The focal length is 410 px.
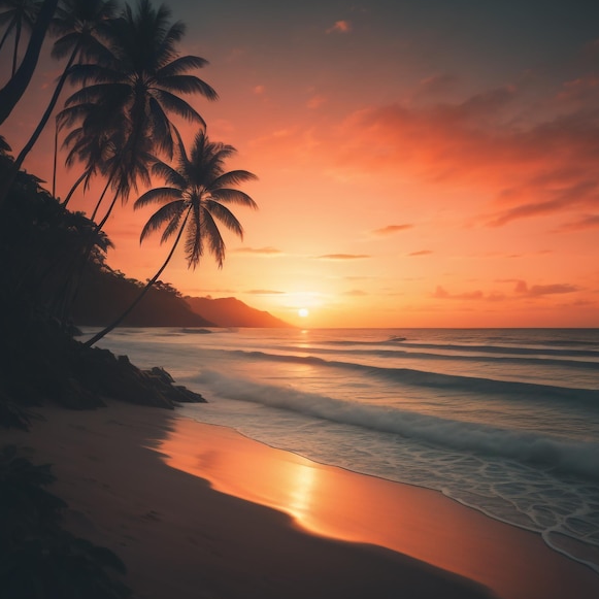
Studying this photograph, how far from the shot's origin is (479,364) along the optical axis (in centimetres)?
2810

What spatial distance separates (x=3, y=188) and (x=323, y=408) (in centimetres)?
1078

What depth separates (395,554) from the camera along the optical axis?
442 centimetres

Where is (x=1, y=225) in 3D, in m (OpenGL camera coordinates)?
(-9.43, 2.35, -12.74)

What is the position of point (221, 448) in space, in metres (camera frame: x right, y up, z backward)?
(-1.65, -3.14, -8.56)

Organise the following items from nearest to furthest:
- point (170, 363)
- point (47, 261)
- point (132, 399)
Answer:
point (132, 399) → point (47, 261) → point (170, 363)

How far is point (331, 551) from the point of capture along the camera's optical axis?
4261 mm

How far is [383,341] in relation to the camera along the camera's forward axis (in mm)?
63359

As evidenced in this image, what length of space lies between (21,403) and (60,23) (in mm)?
16038

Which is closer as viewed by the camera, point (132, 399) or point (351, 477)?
point (351, 477)

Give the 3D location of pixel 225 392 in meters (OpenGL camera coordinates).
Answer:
(-3.30, -4.11, -18.04)

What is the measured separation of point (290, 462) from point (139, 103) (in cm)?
1493

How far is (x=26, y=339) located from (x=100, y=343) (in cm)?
3422

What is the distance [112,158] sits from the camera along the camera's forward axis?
60.3 feet

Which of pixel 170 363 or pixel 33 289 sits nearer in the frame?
pixel 33 289

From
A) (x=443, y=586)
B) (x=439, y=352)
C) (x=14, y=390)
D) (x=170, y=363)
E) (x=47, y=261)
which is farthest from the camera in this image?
(x=439, y=352)

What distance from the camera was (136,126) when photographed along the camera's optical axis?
1584cm

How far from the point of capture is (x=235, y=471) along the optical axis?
7.03 meters

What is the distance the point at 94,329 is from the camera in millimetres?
75268

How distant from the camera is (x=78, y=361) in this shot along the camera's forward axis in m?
12.6

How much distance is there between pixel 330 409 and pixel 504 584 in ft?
32.1

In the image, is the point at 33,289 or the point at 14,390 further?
the point at 33,289

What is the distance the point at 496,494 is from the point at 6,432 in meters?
7.84
